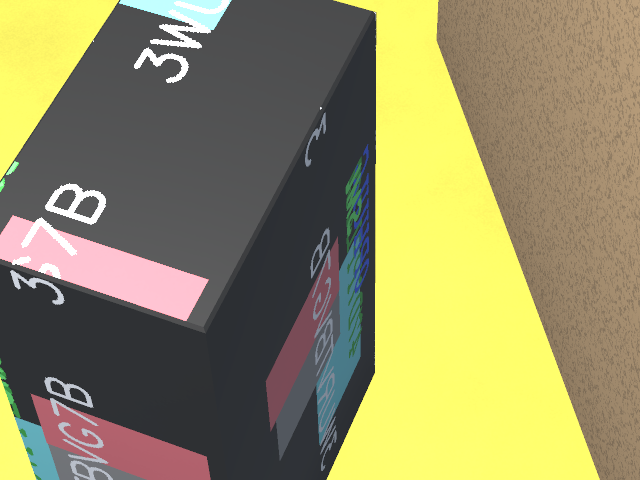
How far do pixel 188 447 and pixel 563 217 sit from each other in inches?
5.79

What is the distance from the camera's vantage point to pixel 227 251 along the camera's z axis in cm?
33.8

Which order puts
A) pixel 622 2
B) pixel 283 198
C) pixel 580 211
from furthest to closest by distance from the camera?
pixel 580 211 → pixel 622 2 → pixel 283 198

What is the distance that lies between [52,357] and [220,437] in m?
0.04

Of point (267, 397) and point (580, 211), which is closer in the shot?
point (267, 397)

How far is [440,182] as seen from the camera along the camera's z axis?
1.812 feet

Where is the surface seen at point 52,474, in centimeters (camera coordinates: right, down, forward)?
(-6.8, 6.0, 41.7)

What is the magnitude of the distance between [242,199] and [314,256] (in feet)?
0.16

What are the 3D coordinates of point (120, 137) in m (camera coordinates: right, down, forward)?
(-0.044, -0.022, 0.357)

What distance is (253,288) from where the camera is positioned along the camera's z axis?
35.1 cm

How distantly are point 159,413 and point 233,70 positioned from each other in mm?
79

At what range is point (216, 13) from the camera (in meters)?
0.38

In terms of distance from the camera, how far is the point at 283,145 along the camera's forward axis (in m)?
0.35

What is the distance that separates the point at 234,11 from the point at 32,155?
60mm

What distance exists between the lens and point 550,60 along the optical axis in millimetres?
448

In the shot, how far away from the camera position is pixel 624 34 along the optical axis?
38.1 centimetres

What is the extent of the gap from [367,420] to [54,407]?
13.9 cm

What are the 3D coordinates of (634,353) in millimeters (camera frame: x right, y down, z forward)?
(82, 29, 424)

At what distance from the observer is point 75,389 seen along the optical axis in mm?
372

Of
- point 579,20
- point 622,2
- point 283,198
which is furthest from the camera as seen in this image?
point 579,20

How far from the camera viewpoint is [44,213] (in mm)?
345

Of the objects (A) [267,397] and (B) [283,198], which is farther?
(A) [267,397]
